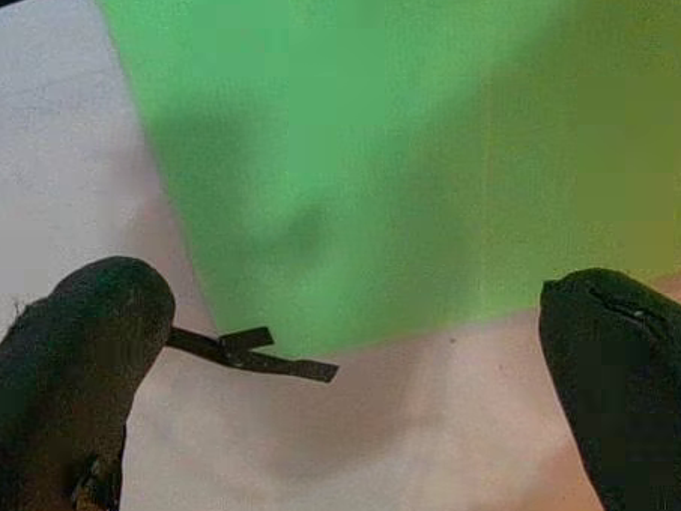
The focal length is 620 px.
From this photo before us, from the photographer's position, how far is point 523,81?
284 millimetres

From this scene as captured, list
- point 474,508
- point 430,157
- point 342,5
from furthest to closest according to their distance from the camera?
point 474,508, point 430,157, point 342,5

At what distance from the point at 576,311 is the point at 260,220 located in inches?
8.95

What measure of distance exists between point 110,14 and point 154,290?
0.19m

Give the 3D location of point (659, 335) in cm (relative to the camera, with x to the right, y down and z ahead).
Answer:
(3.8, 1.0, 7.7)

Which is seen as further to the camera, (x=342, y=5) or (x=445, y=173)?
(x=445, y=173)

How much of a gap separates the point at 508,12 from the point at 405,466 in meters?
0.33

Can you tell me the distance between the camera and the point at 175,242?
304mm

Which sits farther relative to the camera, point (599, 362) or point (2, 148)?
point (2, 148)

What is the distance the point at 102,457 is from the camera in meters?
0.07

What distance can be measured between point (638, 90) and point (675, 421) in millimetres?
268

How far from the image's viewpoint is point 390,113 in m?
0.28

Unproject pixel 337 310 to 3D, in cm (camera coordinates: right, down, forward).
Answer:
(-0.2, 3.2, 35.1)

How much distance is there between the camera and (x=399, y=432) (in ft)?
1.42

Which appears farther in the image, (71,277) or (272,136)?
(272,136)

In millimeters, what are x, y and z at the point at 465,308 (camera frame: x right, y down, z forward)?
(73, 32, 369)

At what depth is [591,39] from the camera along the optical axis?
27.6cm

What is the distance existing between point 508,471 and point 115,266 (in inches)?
18.20

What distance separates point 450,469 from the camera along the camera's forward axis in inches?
18.56

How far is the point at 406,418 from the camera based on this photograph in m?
0.42

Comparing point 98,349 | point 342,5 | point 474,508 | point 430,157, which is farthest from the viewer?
point 474,508

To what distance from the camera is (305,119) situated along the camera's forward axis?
277mm

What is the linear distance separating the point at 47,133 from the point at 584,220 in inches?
10.94
